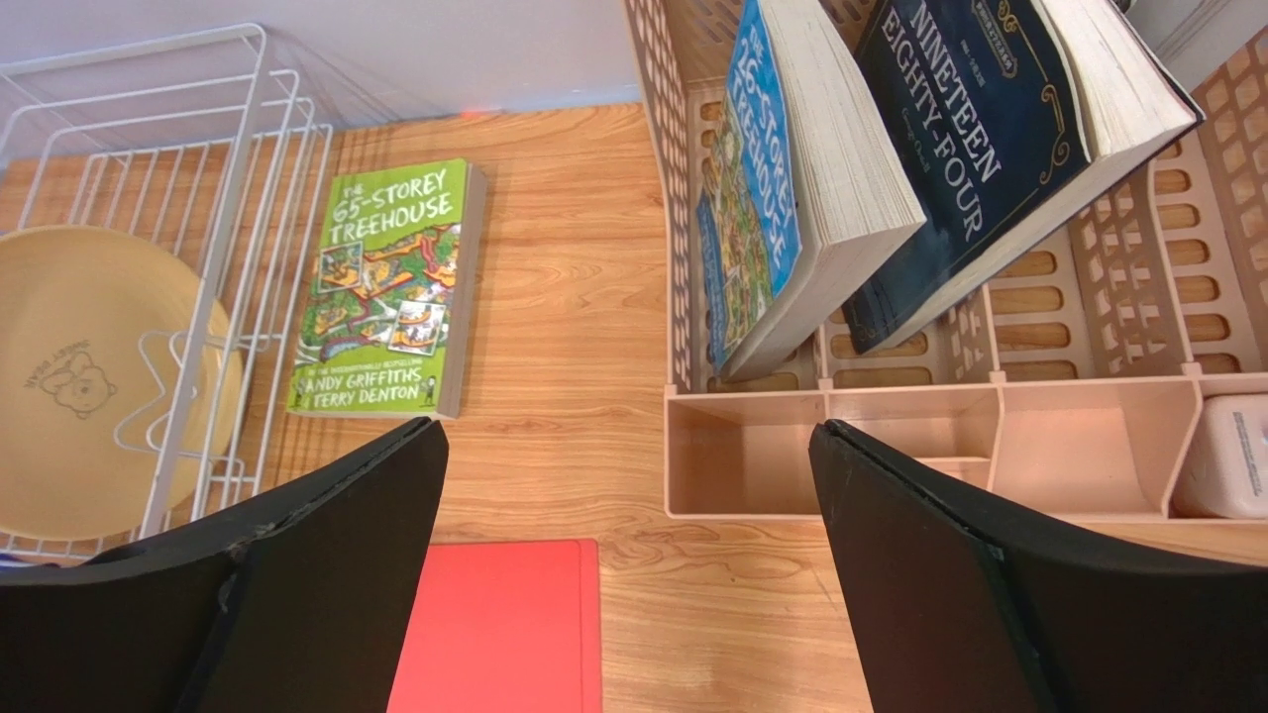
If this photo were flipped top-to-bottom, on which side of centre would the green book be: left or right?
Options: left | right
left
Which vertical edge of the frame is the closest one to the green book, left or right?
Options: left | right
left
